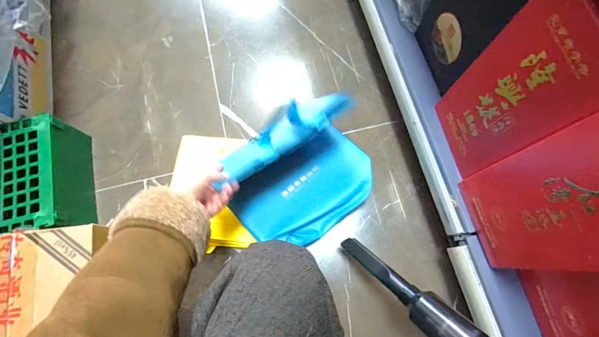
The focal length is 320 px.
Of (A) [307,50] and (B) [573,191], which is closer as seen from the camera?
(B) [573,191]

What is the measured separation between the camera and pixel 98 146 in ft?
2.310

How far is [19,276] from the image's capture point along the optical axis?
381 millimetres

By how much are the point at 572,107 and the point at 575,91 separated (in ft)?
0.054

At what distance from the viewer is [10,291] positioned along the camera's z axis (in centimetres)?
37.6

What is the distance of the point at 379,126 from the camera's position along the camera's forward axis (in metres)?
0.699

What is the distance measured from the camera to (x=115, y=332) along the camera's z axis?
297 millimetres

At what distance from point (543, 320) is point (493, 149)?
0.865 ft

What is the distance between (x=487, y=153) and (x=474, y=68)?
125 mm

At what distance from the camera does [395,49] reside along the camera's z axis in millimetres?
613

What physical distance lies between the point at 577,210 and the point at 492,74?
198 mm

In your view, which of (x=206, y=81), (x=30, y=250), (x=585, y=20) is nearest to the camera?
(x=585, y=20)

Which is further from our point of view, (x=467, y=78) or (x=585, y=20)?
(x=467, y=78)

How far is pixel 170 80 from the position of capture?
0.760m

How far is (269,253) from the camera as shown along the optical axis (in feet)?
1.204

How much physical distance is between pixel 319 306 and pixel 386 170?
1.269 feet

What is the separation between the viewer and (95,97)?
0.738 metres

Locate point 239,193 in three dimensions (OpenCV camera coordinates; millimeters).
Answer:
(-115, 48, 618)

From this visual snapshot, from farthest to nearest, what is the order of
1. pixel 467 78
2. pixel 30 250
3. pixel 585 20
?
1. pixel 467 78
2. pixel 30 250
3. pixel 585 20

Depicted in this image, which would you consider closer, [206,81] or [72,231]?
[72,231]

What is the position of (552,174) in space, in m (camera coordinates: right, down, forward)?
(0.274, 0.007, 0.347)

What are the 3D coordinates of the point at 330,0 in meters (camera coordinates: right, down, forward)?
(0.078, -0.424, 0.808)

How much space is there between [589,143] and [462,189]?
0.803ft
